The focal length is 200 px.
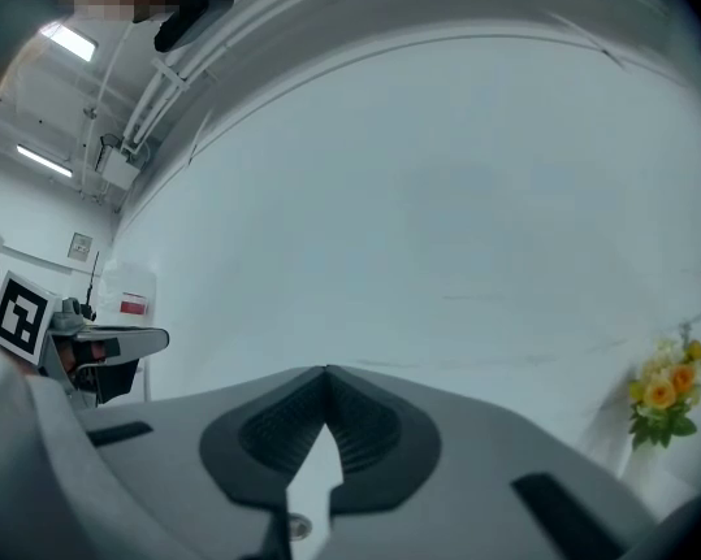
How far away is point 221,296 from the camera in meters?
0.480

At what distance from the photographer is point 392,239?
13.87 inches

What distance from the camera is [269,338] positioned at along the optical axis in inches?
15.60

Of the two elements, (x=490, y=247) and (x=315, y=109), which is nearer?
(x=490, y=247)

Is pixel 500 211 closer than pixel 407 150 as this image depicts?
Yes

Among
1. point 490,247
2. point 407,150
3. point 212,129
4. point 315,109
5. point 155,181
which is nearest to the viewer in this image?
point 490,247

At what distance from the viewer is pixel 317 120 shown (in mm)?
505

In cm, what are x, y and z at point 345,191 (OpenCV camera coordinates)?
(-0.9, -19.4, 40.9)

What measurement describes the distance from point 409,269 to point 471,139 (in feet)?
1.043

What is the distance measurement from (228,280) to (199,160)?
92.2cm

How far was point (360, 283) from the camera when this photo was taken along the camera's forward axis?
0.355 metres

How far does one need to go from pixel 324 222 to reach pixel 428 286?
0.246 m

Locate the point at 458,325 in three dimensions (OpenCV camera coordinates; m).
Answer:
(0.168, 0.071, 0.288)

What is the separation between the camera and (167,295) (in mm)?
621

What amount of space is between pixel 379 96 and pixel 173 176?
58.74 inches

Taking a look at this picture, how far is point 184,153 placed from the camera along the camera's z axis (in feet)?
3.303

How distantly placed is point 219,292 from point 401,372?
0.504m

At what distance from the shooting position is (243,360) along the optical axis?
1.338 feet

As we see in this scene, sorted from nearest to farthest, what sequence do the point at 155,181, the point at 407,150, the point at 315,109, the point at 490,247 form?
the point at 490,247 → the point at 407,150 → the point at 315,109 → the point at 155,181

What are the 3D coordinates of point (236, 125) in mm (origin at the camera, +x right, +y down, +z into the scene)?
(-570, -803, 739)

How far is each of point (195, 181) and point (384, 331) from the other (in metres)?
1.116

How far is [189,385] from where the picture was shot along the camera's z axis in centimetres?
46.5

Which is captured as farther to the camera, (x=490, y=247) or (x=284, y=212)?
(x=284, y=212)
